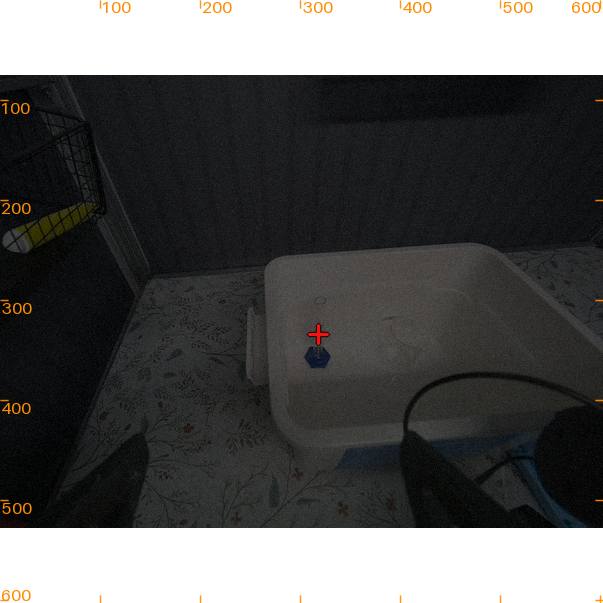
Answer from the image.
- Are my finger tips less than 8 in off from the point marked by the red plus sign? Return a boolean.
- false
